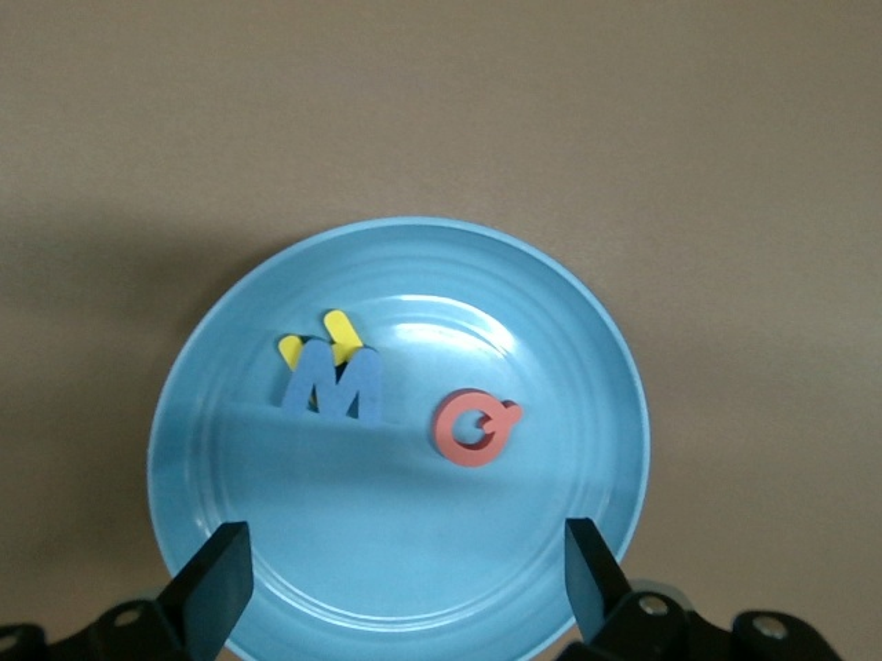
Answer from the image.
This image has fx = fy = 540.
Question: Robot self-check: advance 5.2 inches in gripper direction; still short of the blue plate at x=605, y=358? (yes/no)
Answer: no

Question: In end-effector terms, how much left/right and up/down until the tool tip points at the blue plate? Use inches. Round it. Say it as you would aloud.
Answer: three inches to the right; two inches up

